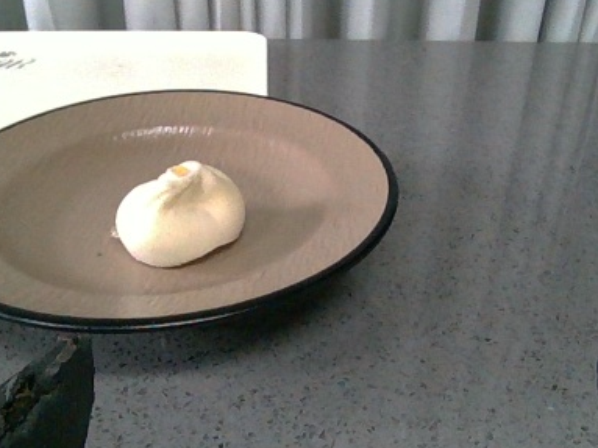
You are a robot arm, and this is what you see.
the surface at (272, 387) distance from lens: 9.7 inches.
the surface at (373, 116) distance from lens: 20.0 inches.
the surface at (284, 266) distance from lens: 9.8 inches.
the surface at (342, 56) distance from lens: 25.7 inches.
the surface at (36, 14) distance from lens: 26.8 inches.
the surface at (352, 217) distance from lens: 11.2 inches.
